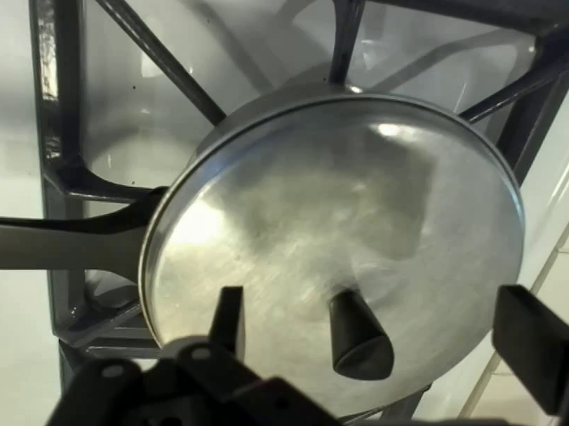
The knob measures 2 cm across.
A straight line from the silver lid seen at (x=324, y=244) to the knob seen at (x=360, y=335) would be 4 cm long.
